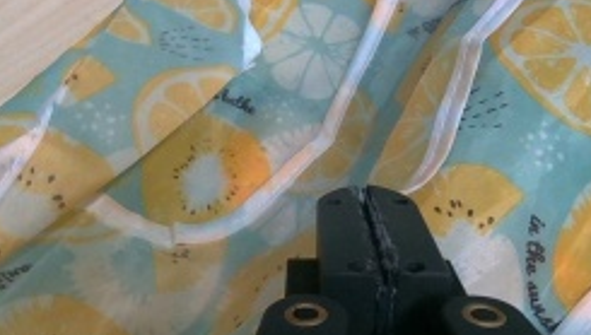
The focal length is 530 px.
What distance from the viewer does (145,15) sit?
0.656 ft

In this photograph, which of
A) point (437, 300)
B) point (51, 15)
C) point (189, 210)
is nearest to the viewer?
point (437, 300)

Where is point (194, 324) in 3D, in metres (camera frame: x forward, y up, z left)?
(0.163, -0.049, 0.032)

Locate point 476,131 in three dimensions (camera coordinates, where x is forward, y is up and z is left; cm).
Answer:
(15.2, 1.0, -5.3)

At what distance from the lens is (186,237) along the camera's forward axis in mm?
172

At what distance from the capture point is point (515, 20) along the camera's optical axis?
0.562ft

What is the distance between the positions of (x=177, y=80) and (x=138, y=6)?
1.49 inches

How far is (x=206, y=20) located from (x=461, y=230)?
124 millimetres

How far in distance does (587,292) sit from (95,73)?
0.179 metres

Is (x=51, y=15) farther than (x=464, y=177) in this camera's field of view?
Yes

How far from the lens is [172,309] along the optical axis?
16.2cm

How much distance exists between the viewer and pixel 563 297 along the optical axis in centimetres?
15.7

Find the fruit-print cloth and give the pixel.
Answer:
[529, 63]

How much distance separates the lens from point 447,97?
0.527 feet

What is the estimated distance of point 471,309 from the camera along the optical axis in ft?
0.237

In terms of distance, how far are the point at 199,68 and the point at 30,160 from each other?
0.064 metres

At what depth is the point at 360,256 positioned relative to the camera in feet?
0.283

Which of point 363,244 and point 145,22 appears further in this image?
point 145,22
